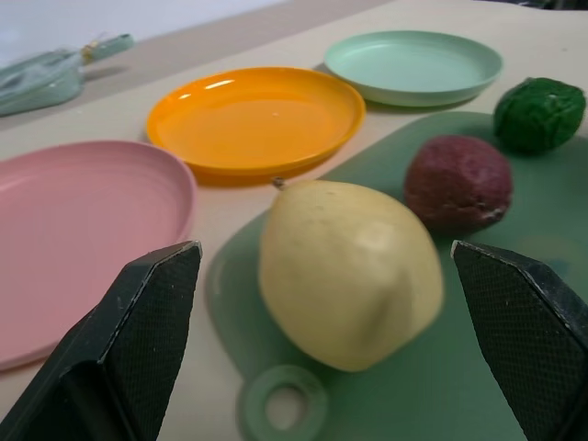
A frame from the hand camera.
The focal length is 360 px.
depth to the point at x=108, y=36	56.9 centimeters
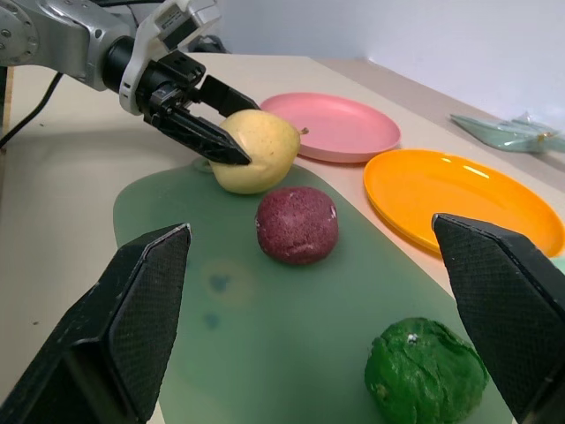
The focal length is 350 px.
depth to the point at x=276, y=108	51.5 centimeters
